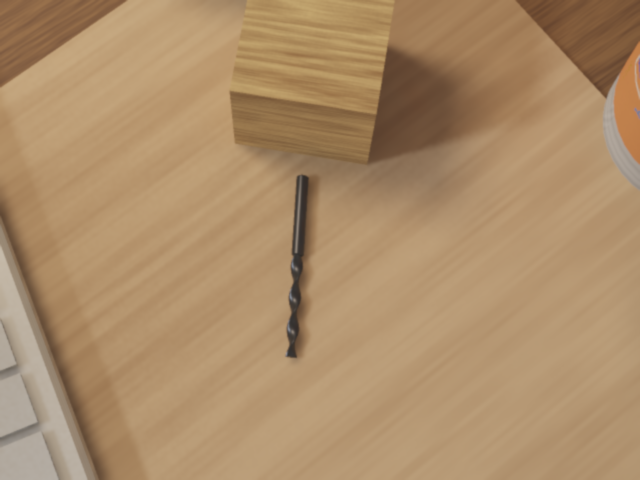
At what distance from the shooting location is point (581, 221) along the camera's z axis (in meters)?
0.417

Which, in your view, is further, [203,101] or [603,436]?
[203,101]

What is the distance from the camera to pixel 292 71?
0.380 m

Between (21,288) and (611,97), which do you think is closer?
(21,288)

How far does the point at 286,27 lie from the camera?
0.384 m

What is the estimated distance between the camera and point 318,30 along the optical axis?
15.13 inches

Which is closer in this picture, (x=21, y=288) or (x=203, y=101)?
(x=21, y=288)

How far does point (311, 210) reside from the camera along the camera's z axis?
16.34 inches

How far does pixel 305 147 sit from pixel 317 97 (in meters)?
0.038

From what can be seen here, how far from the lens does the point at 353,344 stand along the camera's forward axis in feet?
1.321

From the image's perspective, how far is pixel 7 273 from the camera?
0.392 metres

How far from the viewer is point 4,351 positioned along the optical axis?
1.252 feet

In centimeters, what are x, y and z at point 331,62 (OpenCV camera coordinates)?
(0.3, -5.4, 38.2)

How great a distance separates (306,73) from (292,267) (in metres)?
0.065

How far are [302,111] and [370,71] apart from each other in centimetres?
2.4

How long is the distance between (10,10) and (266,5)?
0.103m

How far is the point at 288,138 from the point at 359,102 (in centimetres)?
3.8

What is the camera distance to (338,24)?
1.264 feet

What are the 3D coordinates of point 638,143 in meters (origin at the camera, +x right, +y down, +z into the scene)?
(0.101, -0.031, 0.398)

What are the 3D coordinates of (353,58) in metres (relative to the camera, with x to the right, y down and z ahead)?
(0.010, -0.055, 0.382)
